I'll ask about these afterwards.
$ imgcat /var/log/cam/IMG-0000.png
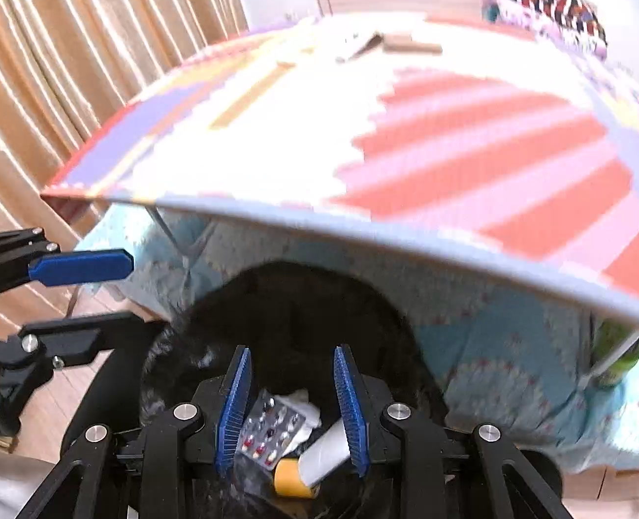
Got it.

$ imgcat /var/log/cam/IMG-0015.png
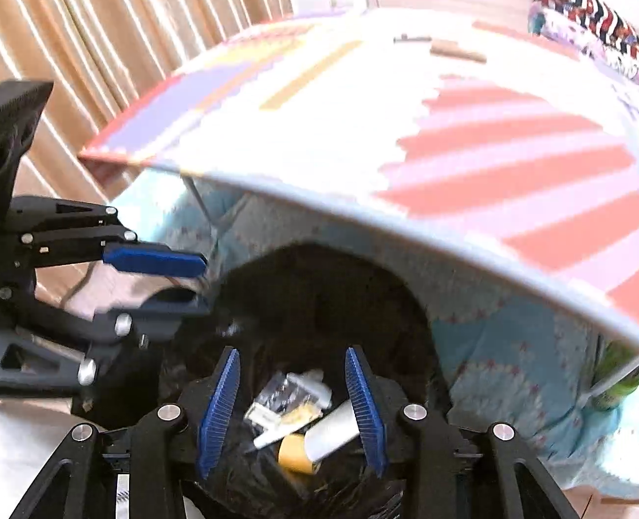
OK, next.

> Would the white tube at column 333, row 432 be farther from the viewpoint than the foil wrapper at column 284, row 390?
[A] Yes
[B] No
[B]
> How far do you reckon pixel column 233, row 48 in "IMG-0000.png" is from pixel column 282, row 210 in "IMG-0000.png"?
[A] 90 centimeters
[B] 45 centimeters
[B]
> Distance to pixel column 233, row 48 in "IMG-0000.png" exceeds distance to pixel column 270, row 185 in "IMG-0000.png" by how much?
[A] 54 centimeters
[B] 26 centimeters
[B]
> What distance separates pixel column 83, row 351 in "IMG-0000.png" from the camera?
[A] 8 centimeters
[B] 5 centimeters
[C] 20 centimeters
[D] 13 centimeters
[A]
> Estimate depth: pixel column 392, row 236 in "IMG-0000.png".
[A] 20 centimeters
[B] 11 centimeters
[B]
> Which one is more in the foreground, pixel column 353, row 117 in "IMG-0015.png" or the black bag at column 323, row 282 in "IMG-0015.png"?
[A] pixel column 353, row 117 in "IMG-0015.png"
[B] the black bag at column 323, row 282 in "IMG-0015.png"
[A]
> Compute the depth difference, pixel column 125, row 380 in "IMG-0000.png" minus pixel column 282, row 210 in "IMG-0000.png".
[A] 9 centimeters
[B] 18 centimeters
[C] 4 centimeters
[B]
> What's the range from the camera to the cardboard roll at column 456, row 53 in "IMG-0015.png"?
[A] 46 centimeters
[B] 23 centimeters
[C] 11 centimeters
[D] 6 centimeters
[B]
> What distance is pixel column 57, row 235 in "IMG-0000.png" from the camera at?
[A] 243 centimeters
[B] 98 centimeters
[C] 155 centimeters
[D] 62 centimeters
[B]
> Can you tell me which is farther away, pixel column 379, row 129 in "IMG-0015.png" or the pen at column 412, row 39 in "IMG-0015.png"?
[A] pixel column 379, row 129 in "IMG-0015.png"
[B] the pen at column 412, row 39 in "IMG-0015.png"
[B]
